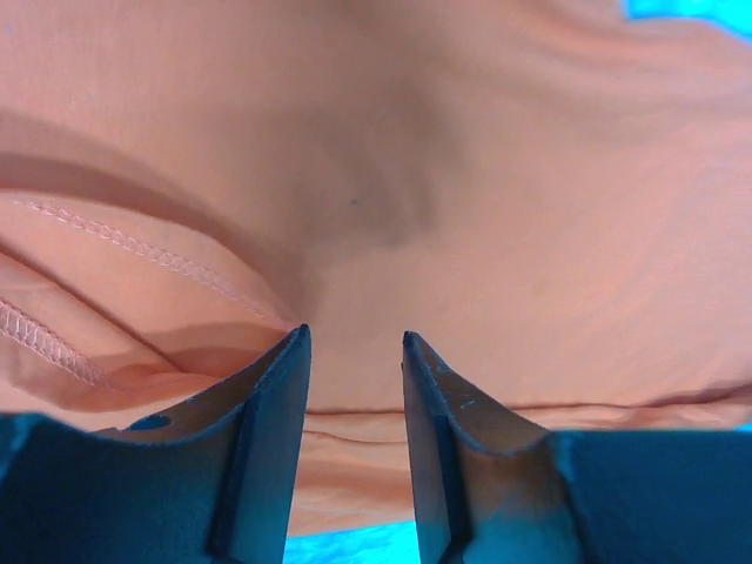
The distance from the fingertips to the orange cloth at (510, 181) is 9 cm.
